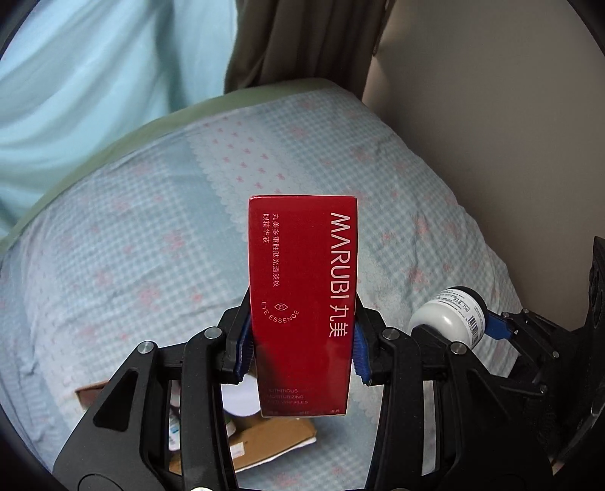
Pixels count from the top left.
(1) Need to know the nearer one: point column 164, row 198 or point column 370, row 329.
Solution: Of point column 164, row 198 and point column 370, row 329, the lower depth value goes to point column 370, row 329.
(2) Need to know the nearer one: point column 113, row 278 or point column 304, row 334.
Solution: Of point column 113, row 278 and point column 304, row 334, the lower depth value goes to point column 304, row 334.
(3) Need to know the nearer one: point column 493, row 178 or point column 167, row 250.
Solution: Of point column 493, row 178 and point column 167, row 250, the lower depth value goes to point column 167, row 250.
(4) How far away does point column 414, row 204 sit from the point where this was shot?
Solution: The depth of point column 414, row 204 is 47.8 cm.
